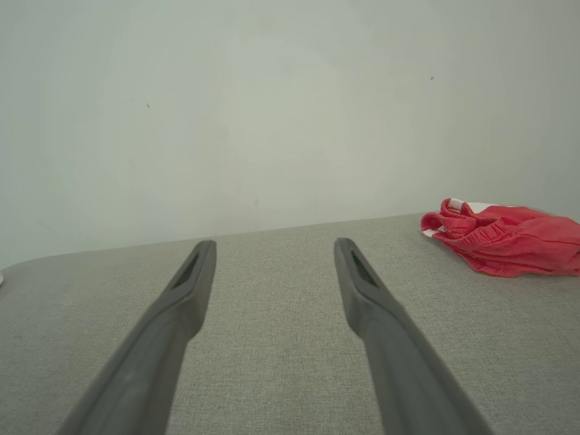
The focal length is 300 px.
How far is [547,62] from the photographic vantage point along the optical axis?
1.794ft

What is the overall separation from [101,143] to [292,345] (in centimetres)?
66.4

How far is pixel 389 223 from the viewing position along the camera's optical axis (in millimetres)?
472

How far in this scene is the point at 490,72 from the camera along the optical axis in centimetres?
56.2

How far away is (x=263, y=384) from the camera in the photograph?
0.232 metres

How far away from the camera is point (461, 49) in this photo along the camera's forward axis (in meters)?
0.556

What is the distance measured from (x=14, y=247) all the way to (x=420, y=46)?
3.681 ft

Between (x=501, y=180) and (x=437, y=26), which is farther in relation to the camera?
(x=501, y=180)

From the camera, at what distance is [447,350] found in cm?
23.6

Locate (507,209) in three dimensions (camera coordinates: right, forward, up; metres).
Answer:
(0.288, 0.392, 0.011)

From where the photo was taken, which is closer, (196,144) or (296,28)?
(296,28)

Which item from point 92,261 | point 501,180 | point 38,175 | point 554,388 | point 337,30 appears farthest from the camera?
point 38,175

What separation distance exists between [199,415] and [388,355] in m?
0.212

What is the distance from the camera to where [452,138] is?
1.989 feet

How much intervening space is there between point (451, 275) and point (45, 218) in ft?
3.054

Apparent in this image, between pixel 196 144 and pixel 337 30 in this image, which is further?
pixel 196 144

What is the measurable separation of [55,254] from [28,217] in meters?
0.114

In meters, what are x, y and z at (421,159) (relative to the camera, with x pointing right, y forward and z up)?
(0.272, 0.625, 0.120)

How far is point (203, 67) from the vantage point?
0.607m

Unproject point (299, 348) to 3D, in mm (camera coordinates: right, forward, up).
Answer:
(9, 258, -118)

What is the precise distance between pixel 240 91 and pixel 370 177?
323 millimetres

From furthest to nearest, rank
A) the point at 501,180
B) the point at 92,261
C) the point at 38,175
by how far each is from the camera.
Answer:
the point at 38,175 > the point at 501,180 > the point at 92,261

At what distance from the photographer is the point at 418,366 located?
6.4 centimetres
